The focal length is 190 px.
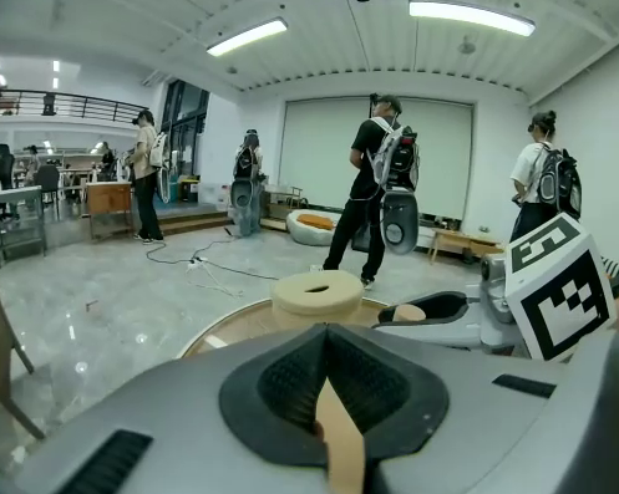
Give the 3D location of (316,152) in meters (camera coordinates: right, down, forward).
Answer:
(0.128, -1.843, 3.376)

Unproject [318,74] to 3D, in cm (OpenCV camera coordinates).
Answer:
(10.8, -328.3, 273.4)

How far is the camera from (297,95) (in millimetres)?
3052

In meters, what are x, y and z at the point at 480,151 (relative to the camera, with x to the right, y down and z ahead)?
(2.692, -1.499, 2.063)

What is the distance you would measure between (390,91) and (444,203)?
2103mm

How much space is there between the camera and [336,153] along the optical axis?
3.21 m

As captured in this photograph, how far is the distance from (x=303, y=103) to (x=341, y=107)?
0.85m

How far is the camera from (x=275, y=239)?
265.1 centimetres

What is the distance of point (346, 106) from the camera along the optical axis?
2900 mm

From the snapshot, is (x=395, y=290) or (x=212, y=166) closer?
(x=395, y=290)

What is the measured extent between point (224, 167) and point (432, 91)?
464.7cm

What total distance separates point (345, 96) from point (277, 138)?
62.54 inches

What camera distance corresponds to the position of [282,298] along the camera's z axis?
359 mm

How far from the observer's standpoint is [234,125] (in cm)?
385.0

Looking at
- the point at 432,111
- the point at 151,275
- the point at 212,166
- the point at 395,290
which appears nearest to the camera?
the point at 151,275

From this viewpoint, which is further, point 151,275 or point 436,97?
point 436,97

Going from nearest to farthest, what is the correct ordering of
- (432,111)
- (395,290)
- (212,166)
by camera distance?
(395,290) < (432,111) < (212,166)

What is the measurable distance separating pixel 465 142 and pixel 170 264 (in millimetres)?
4218

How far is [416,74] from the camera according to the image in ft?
6.71

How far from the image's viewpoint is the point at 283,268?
1.83 metres

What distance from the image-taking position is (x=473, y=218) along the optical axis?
2.37 m

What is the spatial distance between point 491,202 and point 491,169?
52.6cm

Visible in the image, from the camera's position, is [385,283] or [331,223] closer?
[385,283]
